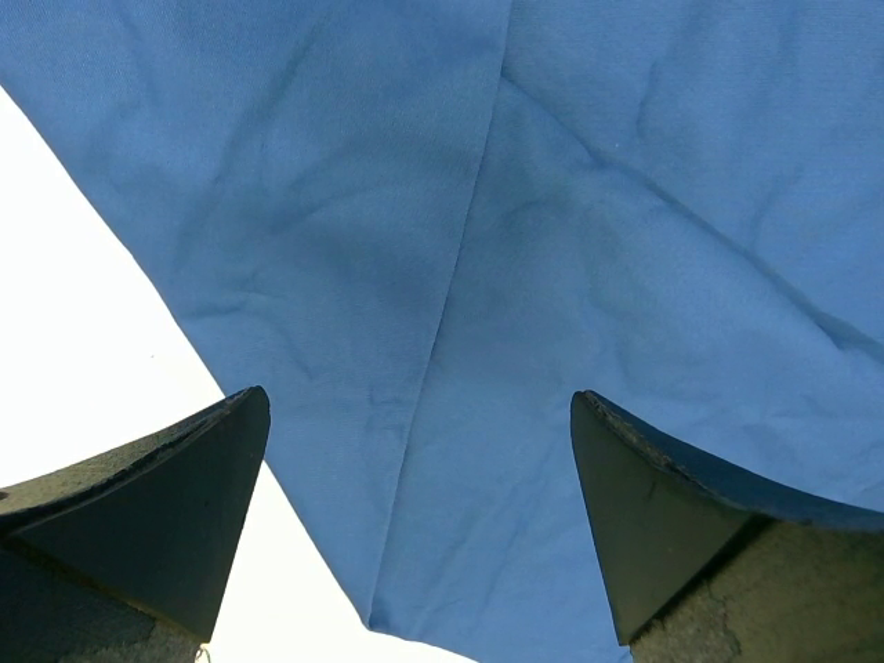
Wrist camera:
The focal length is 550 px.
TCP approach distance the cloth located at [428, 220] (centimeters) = 10.2
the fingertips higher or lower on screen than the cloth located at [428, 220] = lower
